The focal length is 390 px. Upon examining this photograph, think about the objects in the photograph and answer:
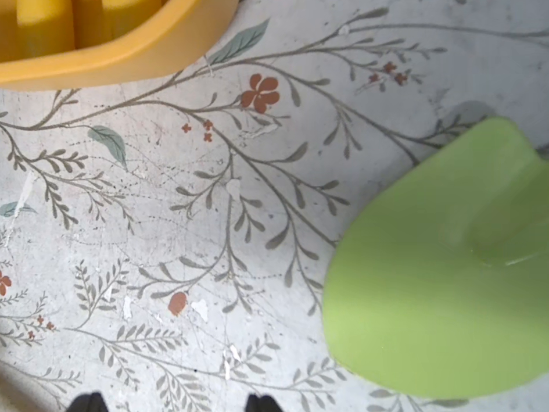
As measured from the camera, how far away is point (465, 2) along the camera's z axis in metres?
0.164

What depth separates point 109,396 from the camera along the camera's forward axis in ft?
0.600

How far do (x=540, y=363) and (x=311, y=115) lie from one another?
11.1cm

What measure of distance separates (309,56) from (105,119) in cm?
9.7

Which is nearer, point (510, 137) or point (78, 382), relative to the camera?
point (510, 137)

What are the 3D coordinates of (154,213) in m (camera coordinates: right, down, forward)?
(-0.057, 0.003, 0.177)

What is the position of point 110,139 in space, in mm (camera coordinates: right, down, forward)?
(-80, -31, 177)

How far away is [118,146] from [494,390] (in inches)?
6.77

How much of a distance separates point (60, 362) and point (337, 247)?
0.147 m

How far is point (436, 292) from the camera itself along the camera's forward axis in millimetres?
164

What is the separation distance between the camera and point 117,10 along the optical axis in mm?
142

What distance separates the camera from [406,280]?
6.49 inches

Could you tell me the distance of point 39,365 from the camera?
0.610 ft

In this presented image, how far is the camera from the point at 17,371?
0.614 feet

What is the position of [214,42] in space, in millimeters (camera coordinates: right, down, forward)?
(-26, -64, 160)

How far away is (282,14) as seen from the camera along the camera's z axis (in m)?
0.168

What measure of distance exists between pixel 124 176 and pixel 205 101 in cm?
5.1

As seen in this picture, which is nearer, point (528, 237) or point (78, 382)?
point (528, 237)

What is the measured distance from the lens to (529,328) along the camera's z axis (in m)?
0.160

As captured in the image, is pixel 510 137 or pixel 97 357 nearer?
pixel 510 137

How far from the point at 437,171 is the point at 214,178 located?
0.085m
